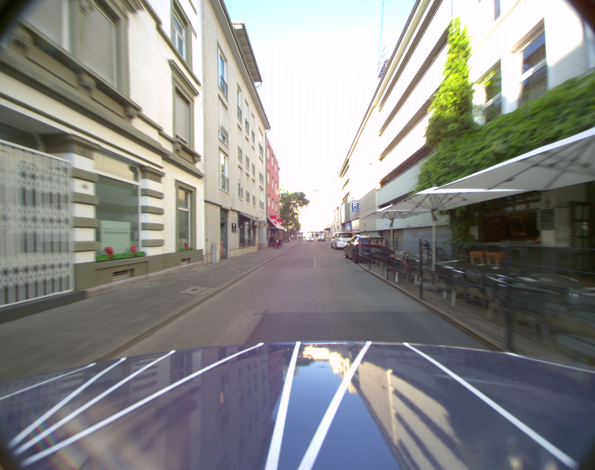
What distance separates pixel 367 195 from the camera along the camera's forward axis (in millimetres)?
23933

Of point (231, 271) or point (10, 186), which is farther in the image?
point (231, 271)

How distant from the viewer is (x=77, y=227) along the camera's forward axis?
453cm

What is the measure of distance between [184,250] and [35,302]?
484 centimetres

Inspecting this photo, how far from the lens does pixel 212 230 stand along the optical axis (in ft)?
35.8

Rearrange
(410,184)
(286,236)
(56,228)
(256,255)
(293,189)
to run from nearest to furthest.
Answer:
(56,228) < (410,184) < (256,255) < (286,236) < (293,189)

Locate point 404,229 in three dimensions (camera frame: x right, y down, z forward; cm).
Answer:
(751, -56, 1481)

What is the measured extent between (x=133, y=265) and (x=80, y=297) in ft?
4.80

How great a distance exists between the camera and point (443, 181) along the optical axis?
7681 millimetres

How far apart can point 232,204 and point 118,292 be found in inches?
353

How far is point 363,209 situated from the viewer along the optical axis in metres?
26.1

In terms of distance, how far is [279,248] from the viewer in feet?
81.7

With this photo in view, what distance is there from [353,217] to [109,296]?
102ft

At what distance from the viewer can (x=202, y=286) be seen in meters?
6.77

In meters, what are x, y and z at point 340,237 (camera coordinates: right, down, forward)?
(4.45, 0.04, 22.15)

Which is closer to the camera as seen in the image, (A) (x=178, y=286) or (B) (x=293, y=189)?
(A) (x=178, y=286)

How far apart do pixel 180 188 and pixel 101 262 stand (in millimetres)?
4194

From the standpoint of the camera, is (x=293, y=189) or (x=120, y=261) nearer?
(x=120, y=261)

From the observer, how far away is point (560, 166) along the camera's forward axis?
9.33ft

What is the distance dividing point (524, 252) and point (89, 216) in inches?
450

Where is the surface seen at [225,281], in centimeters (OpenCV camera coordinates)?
(-274, 162, 776)

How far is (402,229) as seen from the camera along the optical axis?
14.9 meters

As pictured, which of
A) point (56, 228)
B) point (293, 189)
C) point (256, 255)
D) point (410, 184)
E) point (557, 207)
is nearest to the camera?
point (56, 228)
